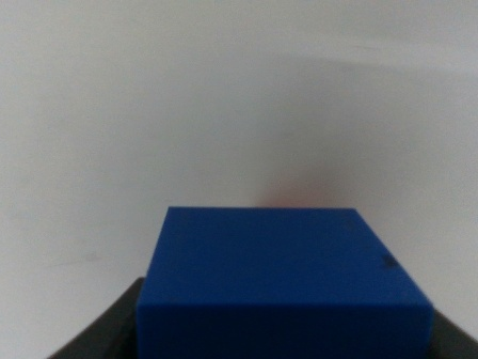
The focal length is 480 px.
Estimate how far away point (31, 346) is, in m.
0.31
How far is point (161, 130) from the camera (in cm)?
30.0
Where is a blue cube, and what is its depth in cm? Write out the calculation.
Pixel: (283, 302)
Opposite edges: (141, 295), (424, 295)
Apparent size = 424 - 141 = 283 px
True size ≈ 6.1 cm
Depth = focal length * true size / apparent size = 480 * 6.1 / 283 = 10.3 cm
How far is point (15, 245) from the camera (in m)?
0.31
